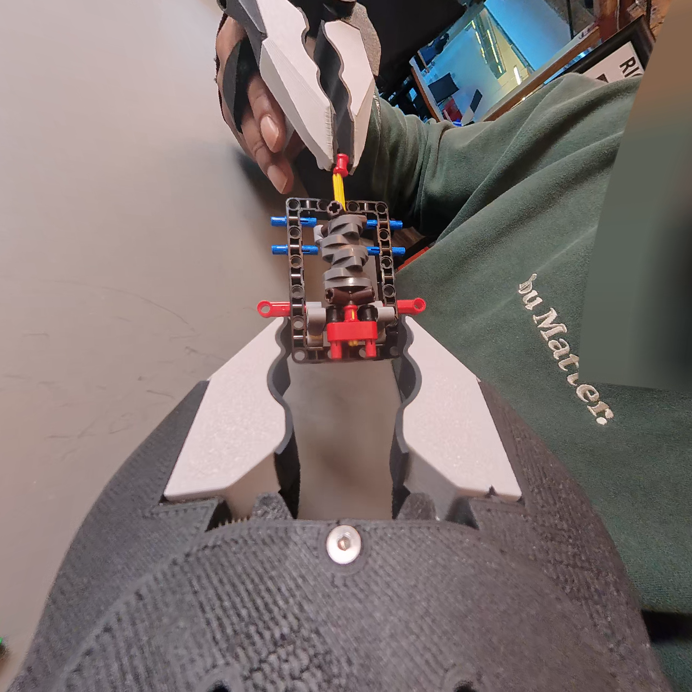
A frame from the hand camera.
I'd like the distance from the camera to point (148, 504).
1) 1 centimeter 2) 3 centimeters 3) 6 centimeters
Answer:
3
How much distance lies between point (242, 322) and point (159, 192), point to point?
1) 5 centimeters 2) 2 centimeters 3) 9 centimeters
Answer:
3
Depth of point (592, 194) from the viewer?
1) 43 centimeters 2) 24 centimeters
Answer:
2
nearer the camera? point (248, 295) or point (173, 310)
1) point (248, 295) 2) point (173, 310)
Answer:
2
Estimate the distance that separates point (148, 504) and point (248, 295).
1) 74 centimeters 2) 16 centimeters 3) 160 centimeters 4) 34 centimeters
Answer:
2
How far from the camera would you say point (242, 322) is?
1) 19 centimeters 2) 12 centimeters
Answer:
1
